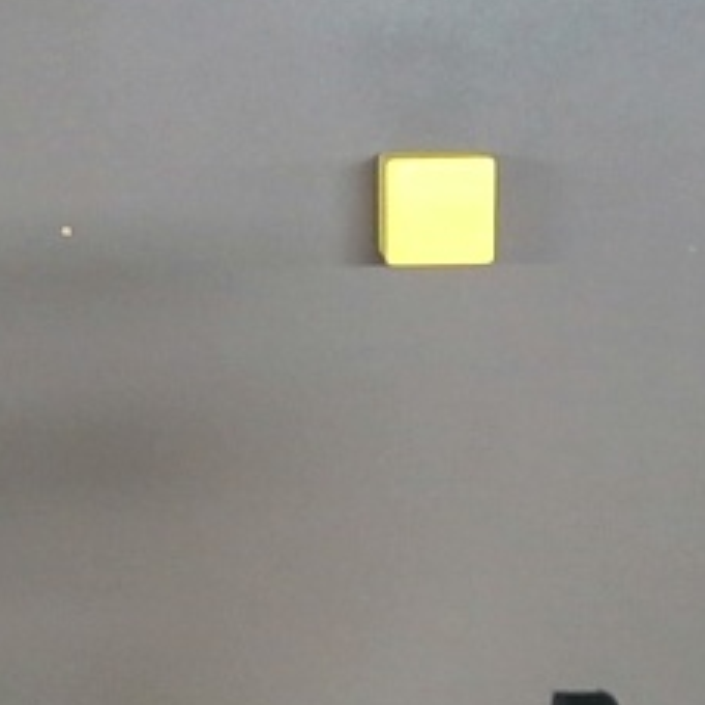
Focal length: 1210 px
How wide does the hand have to open to take the block? Measure in inches. Answer: 2.1 in
